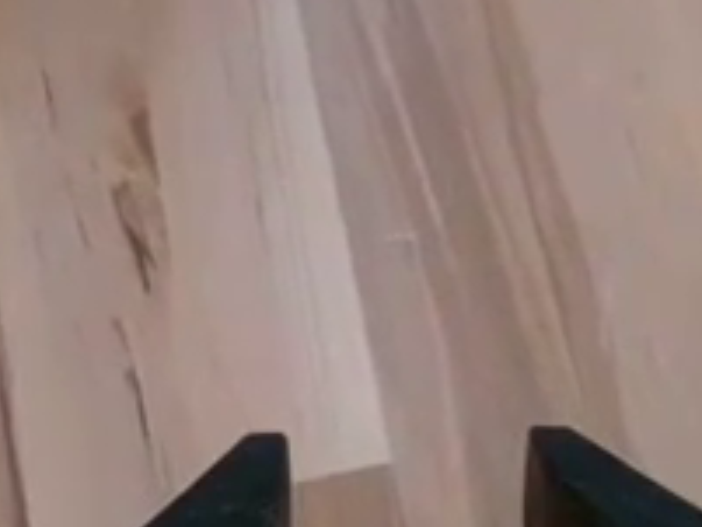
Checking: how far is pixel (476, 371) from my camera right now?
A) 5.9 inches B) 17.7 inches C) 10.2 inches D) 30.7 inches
C)
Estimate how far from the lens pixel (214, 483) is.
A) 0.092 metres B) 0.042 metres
A)
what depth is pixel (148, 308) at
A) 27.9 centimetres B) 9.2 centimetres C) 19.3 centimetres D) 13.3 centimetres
A)
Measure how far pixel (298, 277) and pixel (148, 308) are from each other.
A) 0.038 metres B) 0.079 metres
A)
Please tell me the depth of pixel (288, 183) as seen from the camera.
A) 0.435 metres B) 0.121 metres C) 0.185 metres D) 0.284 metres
D)
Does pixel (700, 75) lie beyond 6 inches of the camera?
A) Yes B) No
A)
